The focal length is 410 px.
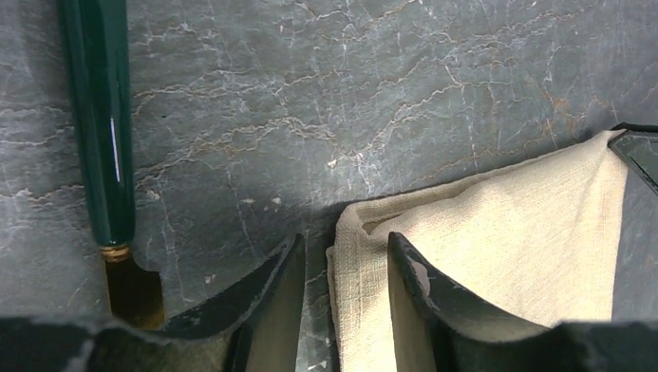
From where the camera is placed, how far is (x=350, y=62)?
15.6 centimetres

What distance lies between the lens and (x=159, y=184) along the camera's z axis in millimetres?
125

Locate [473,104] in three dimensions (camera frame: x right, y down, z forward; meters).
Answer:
(0.071, -0.040, 0.199)

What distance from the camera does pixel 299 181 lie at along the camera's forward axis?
5.95 inches

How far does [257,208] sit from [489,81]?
13.5 cm

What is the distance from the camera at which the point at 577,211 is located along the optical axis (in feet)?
0.855

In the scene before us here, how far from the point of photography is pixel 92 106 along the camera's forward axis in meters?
0.104

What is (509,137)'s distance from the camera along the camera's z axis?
22.1cm

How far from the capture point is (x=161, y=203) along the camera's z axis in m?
0.126

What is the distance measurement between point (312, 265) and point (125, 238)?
7.0cm

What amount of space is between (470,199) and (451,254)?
27 mm

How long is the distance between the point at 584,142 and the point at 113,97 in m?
0.272

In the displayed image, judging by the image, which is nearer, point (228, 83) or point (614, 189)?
point (228, 83)

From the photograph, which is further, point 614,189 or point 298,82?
point 614,189

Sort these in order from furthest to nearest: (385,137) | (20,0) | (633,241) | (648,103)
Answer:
(633,241), (648,103), (385,137), (20,0)

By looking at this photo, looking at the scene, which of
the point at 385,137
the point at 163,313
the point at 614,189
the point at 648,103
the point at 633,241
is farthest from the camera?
the point at 633,241

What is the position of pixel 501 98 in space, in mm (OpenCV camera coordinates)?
(91, -46, 212)

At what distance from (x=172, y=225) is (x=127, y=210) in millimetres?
18

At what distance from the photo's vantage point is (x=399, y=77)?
0.170 meters

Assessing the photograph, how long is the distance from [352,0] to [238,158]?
72mm

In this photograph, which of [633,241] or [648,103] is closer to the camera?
[648,103]

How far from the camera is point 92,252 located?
0.117 meters

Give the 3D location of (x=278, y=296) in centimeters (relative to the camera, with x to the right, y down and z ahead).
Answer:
(-1.1, 2.4, 9.1)
